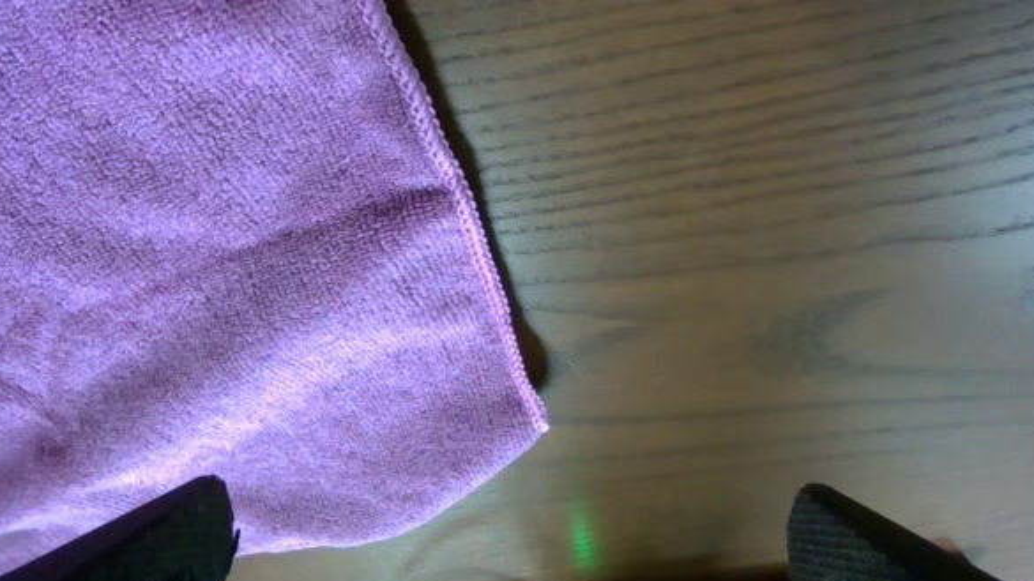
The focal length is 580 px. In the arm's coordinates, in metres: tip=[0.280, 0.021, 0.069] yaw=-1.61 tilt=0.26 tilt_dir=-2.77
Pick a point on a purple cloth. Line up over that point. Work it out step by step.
Purple cloth: at (228, 315)
Spot straight below the gripper: (473, 257)
Gap right in the image ≈ -0.072 m
Gap up in the image ≈ -0.018 m
Image right, in the arm's axes = (cos(yaw), sin(yaw)) = (cos(-1.61), sin(-1.61)) = (-0.039, -0.999)
Image up, in the arm's axes = (-sin(yaw), cos(yaw)) = (0.999, -0.039)
Move = gap right × image right + gap up × image up = -0.072 × (-0.039, -0.999) + (-0.018) × (0.999, -0.039) = (-0.015, 0.073) m
Goal = tip + move = (0.280, 0.021) + (-0.015, 0.073) = (0.265, 0.094) m
Distance to move = √((-0.015)² + 0.073²) = 0.075 m
Lined up before the move (within 0.02 m)? 0.075 ≥ 0.02, so no
